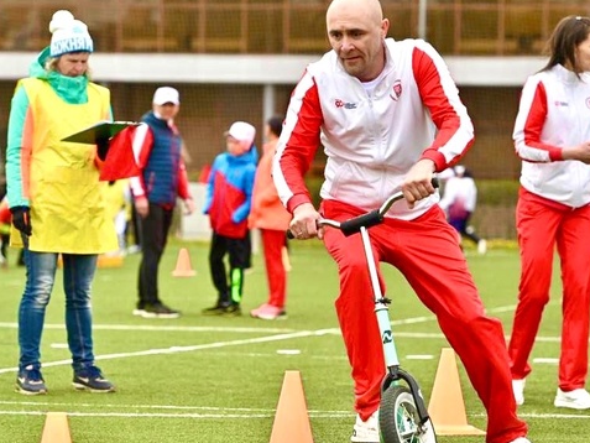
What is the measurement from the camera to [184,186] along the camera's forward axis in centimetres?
1866

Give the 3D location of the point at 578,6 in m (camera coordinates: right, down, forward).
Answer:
(8.74, -6.62, 59.87)

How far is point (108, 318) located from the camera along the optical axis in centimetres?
1827

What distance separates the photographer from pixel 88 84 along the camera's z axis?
11.3 meters

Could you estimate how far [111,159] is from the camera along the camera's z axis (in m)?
11.0

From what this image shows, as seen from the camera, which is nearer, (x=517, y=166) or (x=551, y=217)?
(x=551, y=217)

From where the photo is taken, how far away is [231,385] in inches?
466

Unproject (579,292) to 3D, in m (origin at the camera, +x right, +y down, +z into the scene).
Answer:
(1.55, 0.39, 10.53)

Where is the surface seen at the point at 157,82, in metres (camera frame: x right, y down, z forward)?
(-4.40, -4.46, 62.29)

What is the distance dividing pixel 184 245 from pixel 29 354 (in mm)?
33125

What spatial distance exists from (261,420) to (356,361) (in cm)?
191

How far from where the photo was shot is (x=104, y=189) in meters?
12.7

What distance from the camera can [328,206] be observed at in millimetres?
8128

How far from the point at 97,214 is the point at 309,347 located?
13.9ft

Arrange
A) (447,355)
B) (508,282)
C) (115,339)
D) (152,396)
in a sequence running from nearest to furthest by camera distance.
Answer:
1. (447,355)
2. (152,396)
3. (115,339)
4. (508,282)

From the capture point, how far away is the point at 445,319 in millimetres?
7917

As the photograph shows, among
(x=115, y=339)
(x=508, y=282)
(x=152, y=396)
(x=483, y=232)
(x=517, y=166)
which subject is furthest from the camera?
(x=517, y=166)

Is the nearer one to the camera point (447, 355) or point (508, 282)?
point (447, 355)

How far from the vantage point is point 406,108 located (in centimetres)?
793

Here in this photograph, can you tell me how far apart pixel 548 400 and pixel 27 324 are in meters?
3.02

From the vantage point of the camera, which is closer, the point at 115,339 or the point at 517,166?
the point at 115,339

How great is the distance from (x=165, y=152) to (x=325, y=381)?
22.0 ft

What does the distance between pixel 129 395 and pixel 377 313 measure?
3.67 metres
